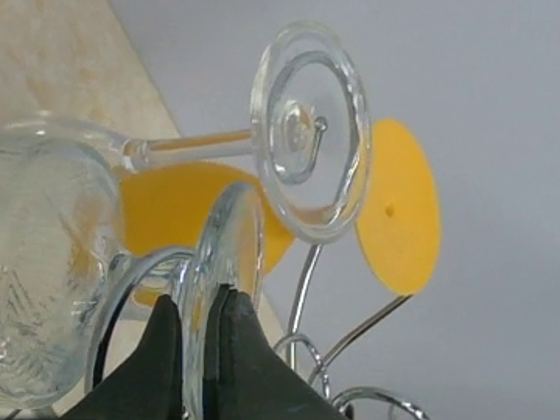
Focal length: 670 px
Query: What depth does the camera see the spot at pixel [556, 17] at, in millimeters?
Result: 516mm
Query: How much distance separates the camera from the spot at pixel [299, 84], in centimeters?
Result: 23.2cm
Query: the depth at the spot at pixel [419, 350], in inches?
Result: 33.7in
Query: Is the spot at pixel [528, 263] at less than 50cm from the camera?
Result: no
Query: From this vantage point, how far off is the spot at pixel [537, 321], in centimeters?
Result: 75.0cm
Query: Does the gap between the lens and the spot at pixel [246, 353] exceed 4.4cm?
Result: yes
